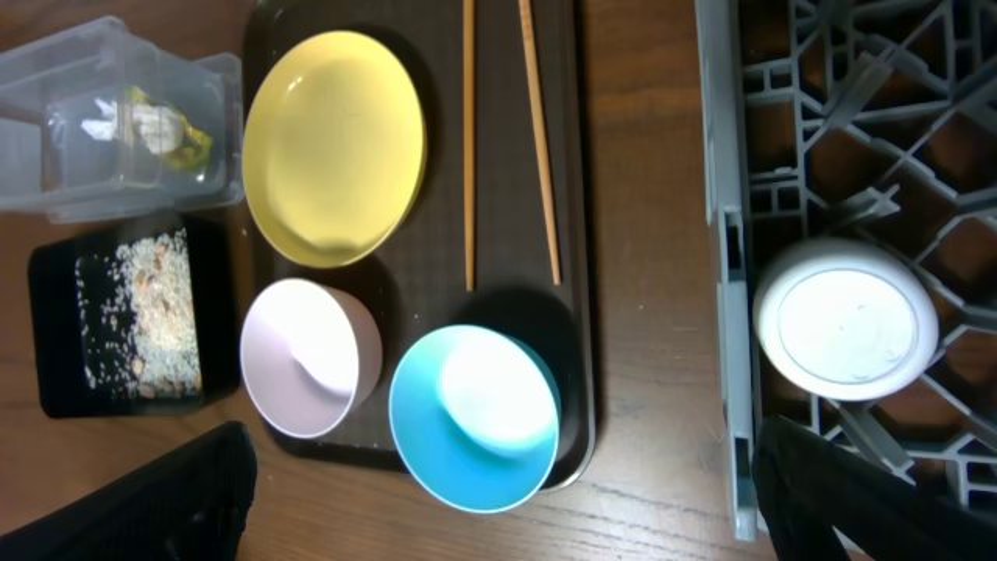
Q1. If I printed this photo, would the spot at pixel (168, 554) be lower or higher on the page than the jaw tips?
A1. The spot at pixel (168, 554) is lower in the photo.

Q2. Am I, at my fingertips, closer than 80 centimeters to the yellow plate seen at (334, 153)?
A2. yes

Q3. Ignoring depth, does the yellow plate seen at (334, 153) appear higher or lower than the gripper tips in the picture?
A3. In the picture, the yellow plate seen at (334, 153) appears higher than the gripper tips.

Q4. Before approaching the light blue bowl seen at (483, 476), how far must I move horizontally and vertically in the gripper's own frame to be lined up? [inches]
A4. Move 0.3 inches left and 7.8 inches down.

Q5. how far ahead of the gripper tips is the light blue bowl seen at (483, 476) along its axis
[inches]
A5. Around 7.4 inches forward.

